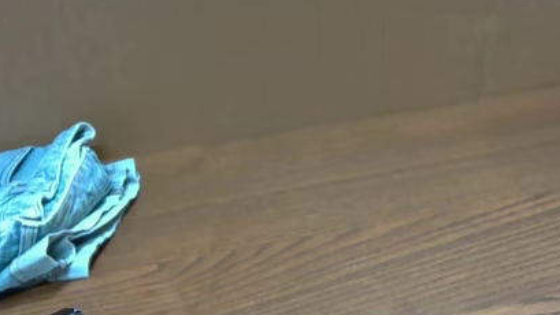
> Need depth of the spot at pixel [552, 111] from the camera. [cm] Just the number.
56.0
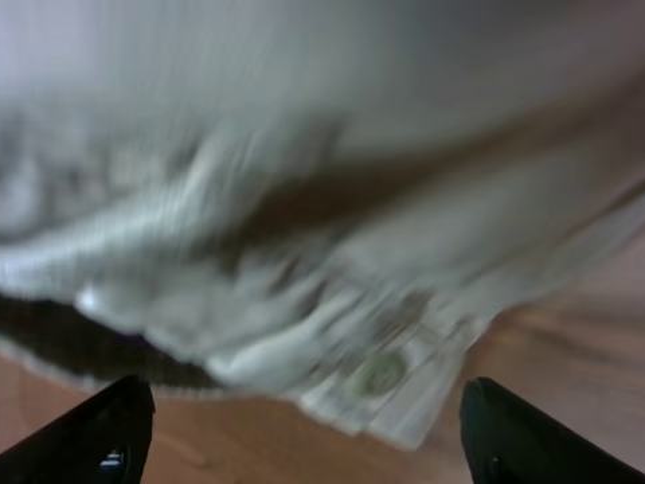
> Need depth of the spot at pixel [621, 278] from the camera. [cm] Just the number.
19.0
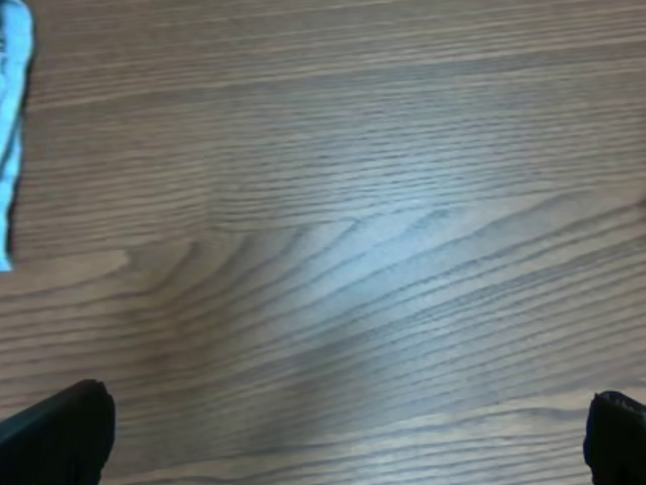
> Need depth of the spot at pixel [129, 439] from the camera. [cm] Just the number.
27.9
